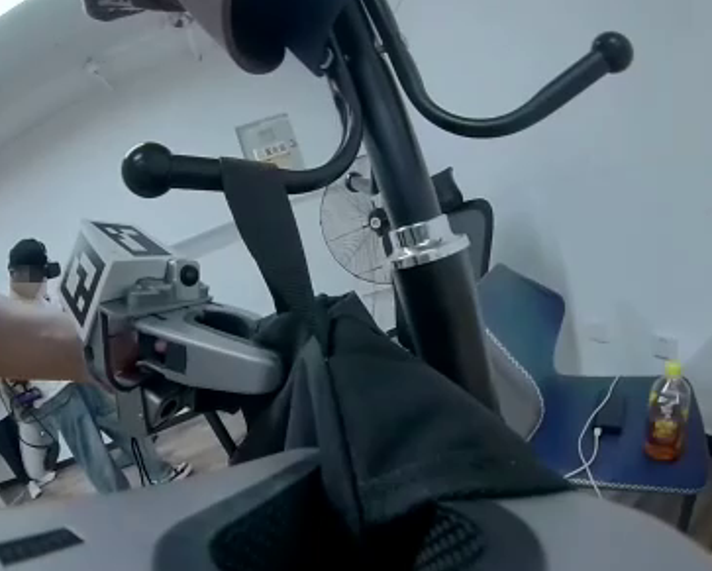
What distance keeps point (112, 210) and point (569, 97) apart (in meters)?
2.92

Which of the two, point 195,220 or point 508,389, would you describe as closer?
point 508,389

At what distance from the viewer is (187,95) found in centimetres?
217.5

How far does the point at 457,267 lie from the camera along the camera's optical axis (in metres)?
0.17

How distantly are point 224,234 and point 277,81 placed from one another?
58.56 inches

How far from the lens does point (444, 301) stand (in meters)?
0.17

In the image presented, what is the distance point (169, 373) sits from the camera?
16.5 cm

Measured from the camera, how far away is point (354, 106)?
154 mm

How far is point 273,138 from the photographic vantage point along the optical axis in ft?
8.00

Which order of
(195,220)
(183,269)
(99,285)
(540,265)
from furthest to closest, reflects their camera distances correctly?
(195,220), (540,265), (183,269), (99,285)

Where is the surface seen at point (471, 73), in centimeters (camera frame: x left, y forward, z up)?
(-49.8, 111.1, 93.7)

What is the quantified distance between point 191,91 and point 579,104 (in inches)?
110.77

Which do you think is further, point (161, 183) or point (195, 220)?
point (195, 220)

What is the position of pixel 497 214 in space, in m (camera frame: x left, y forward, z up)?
(-0.675, 1.333, 0.347)

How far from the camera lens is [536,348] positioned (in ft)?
2.39

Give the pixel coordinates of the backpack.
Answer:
[359,418]

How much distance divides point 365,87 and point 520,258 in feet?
4.50

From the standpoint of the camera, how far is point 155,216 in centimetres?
217.8
